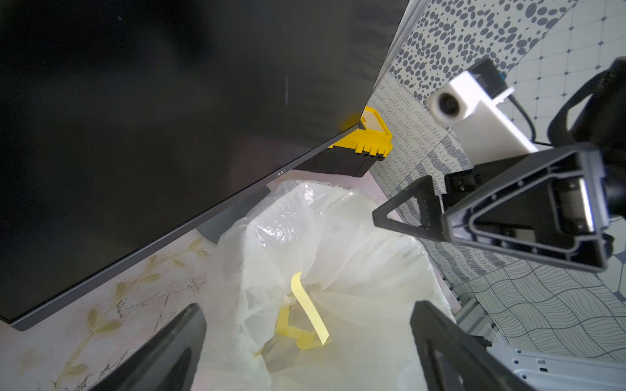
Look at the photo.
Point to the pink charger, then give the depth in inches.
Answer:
No pink charger visible
What depth would a depth sensor at the camera report for pixel <372, 239>? No need to be exact.
Answer:
12 inches
Give a pixel on the plastic bag, and its distance along the optical axis in inches.
Answer:
<338, 220>, 12 inches
